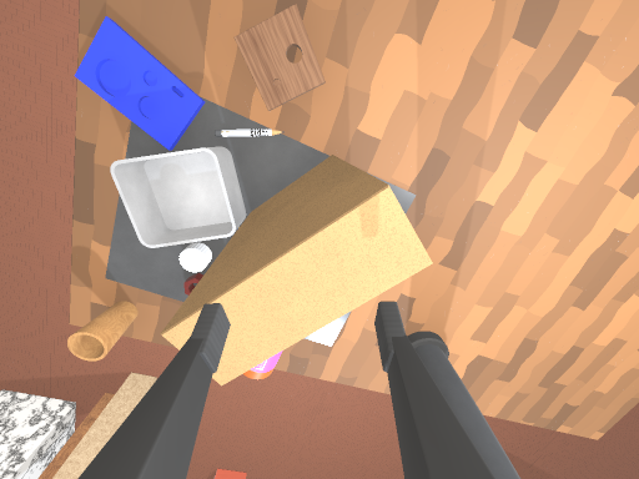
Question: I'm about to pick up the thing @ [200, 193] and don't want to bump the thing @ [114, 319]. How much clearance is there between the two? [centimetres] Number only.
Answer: 14.3

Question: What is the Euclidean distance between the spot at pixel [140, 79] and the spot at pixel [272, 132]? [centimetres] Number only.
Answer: 15.6

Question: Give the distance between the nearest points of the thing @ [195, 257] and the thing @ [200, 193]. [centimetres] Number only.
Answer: 2.0

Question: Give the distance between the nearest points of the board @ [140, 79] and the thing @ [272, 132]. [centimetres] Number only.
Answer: 2.8

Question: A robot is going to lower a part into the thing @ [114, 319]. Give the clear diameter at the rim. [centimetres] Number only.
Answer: 4.1

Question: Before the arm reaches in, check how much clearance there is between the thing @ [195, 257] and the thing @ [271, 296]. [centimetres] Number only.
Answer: 8.5

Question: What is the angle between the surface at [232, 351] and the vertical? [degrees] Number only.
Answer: 90

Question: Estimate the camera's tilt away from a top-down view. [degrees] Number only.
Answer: 21

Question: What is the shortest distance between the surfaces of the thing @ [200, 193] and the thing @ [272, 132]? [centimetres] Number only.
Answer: 1.1

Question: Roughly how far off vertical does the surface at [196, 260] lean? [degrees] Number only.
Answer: 89

